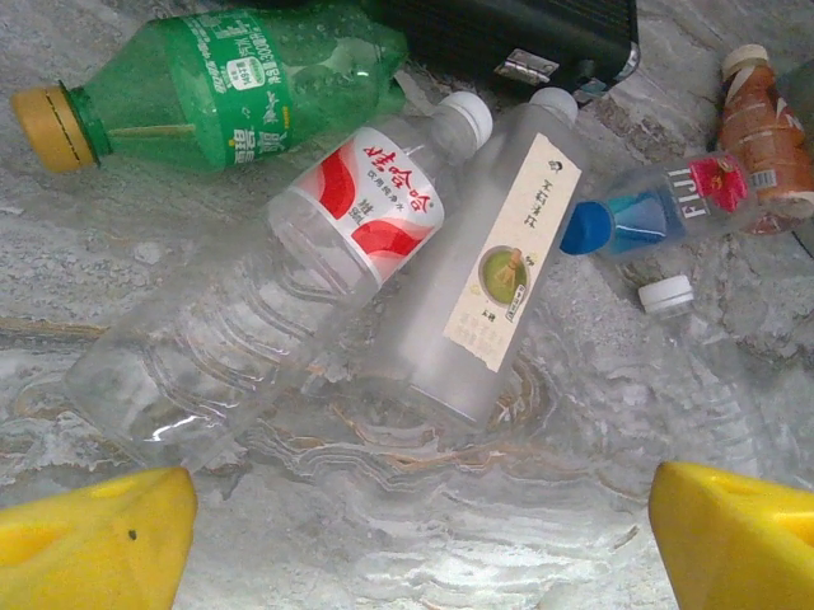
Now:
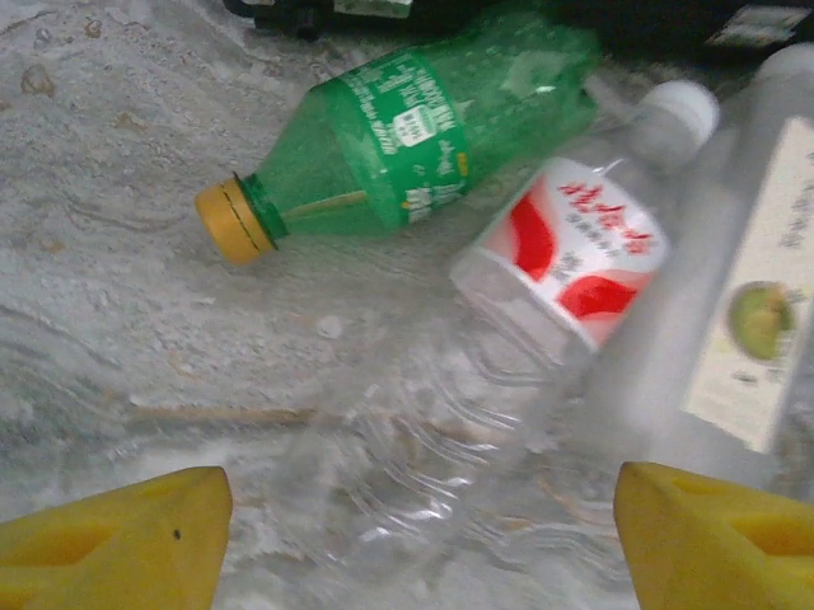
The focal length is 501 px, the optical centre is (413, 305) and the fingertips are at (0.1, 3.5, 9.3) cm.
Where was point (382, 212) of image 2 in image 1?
[209, 148]
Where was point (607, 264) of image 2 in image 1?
[395, 214]
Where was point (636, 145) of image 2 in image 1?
[432, 132]
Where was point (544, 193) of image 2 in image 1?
[351, 152]
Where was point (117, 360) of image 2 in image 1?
out of view
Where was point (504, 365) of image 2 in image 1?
[305, 283]
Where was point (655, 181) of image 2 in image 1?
[441, 161]
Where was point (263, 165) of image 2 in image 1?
[92, 81]
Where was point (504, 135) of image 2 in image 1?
[324, 104]
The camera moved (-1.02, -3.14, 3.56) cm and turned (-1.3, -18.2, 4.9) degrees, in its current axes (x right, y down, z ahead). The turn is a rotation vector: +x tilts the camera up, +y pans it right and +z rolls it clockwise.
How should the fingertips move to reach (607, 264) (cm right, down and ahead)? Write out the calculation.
Same point in image 1: (395, 214)
Lens distortion: small
Without the rotation = (395, 214) rotated by (1.3, 18.2, -4.9) degrees = (549, 193)
Parallax in y = 193 - 264 = -71 px
Pixels from centre = 193 - 305 = -112 px
Depth = (focal length * move down - pixels from centre * move ahead) / parallax = (501 * (-3.14) - (-112) * 3.56) / (-71) = (-1573.14 - (-398.72)) / (-71) = -1174.42 / (-71) = 16.5 cm
Right of the camera = (x - centre x) * depth / focal length = (607 - 413) * 16.5 / 501 = 6.4 cm
Down from the camera = (y - centre y) * depth / focal length = (264 - 305) * 16.5 / 501 = -1.4 cm
Offset = (right, down, depth) - fingertips = (6.4, -1.4, 16.5) - (0.1, 3.5, 9.3) = (6.3, -4.9, 7.2) cm
Between the fingers? no
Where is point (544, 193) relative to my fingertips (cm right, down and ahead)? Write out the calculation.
Same point in image 1: (351, 152)
Lens distortion: small
Without the rotation = (351, 152) rotated by (1.3, 18.2, -4.9) degrees = (498, 137)
Parallax in y = 137 - 193 = -56 px
Pixels from centre = 137 - 305 = -168 px
Depth = (focal length * move down - pixels from centre * move ahead) / parallax = (501 * (-3.14) - (-168) * 3.56) / (-56) = (-1573.14 - (-598.08)) / (-56) = -975.06 / (-56) = 17.4 cm
Right of the camera = (x - centre x) * depth / focal length = (544 - 413) * 17.4 / 501 = 4.5 cm
Down from the camera = (y - centre y) * depth / focal length = (193 - 305) * 17.4 / 501 = -3.9 cm
Offset = (right, down, depth) - fingertips = (4.5, -3.9, 17.4) - (0.1, 3.5, 9.3) = (4.4, -7.4, 8.1) cm
Between the fingers? no
